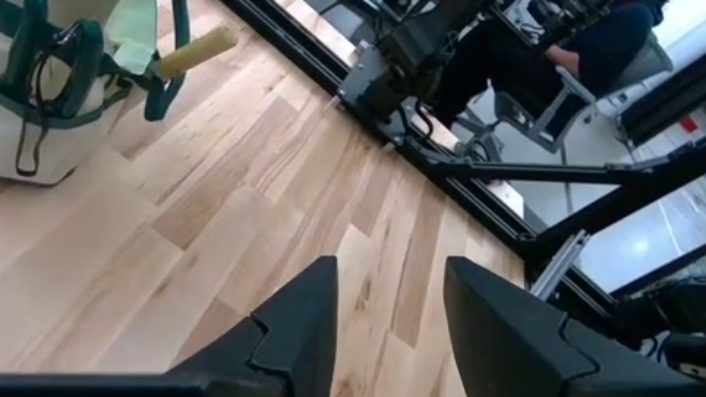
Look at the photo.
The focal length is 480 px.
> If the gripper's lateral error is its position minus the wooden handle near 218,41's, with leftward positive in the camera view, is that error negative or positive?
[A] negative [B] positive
A
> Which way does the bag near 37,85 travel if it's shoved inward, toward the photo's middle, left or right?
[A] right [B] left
A
